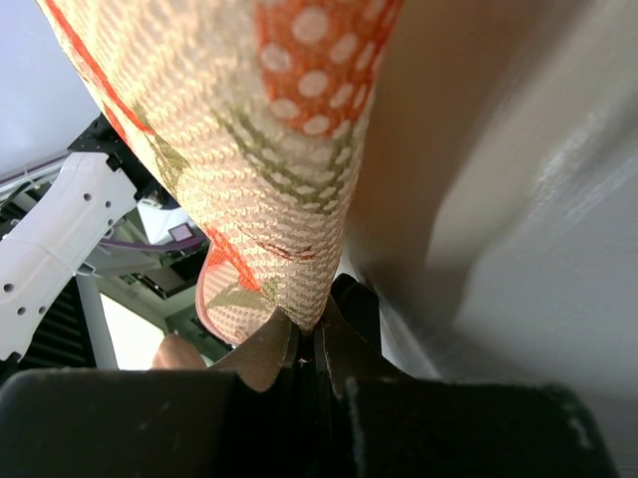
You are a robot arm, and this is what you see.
I'd like the distance from the camera to the surface at (310, 197).
A: 4.0 cm
B: 13.3 cm
C: 7.3 cm
D: 24.2 cm

C

Which would the camera see as farther away: the surface at (62, 81) or the surface at (43, 350)?
A: the surface at (62, 81)
B: the surface at (43, 350)

B

Distance from camera to the surface at (50, 320): does it exceed 660 cm?
A: No
B: Yes

A

